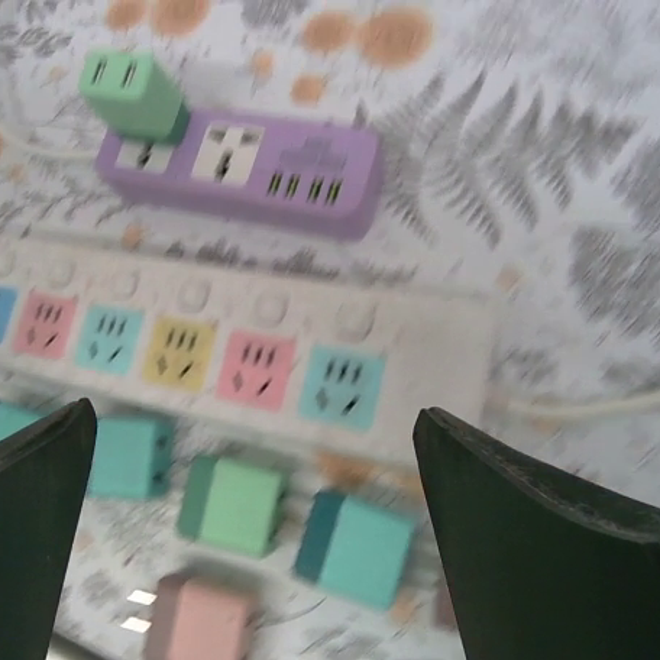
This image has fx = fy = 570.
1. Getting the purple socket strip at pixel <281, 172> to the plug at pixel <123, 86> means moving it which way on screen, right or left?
left
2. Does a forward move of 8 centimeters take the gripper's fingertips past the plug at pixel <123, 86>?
no
